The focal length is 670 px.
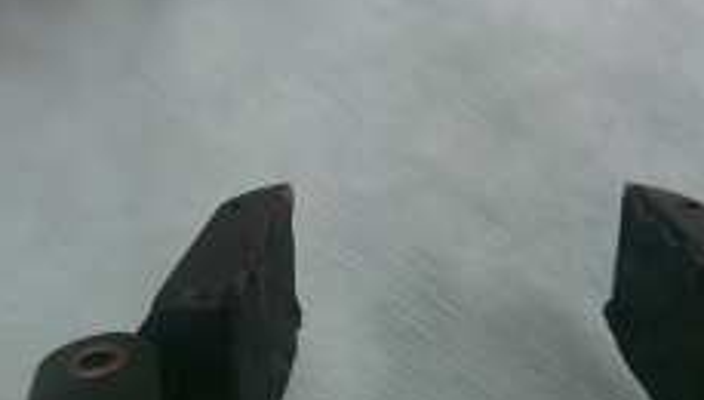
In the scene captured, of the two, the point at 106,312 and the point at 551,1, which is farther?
the point at 551,1

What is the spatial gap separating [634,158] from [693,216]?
2.41 inches

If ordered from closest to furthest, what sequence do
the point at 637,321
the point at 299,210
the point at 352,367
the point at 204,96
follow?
the point at 637,321, the point at 352,367, the point at 299,210, the point at 204,96

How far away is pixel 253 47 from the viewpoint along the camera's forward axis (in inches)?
7.00

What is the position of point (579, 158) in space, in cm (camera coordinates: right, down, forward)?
(5.0, -0.9, 14.4)

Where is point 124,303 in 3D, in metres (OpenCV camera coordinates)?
(-0.046, 0.021, 0.140)

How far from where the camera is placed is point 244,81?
17.1 centimetres

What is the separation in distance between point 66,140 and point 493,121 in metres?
0.104

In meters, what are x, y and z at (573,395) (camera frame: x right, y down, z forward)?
(0.039, 0.035, 0.116)

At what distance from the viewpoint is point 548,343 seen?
122 millimetres

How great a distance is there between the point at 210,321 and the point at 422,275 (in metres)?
0.070

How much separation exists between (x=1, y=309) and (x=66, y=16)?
0.092 metres

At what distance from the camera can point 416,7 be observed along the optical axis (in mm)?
178

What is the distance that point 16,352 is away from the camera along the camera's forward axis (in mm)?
136

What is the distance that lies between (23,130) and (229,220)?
107 millimetres

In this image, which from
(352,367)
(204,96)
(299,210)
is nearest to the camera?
(352,367)

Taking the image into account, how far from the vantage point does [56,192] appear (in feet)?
0.521

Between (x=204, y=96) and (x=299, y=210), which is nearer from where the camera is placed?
(x=299, y=210)

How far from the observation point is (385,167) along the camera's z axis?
5.90 inches

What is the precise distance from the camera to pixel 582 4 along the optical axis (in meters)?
0.171

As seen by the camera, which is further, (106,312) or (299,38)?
(299,38)

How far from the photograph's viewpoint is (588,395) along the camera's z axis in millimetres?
115

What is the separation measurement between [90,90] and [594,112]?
0.414ft
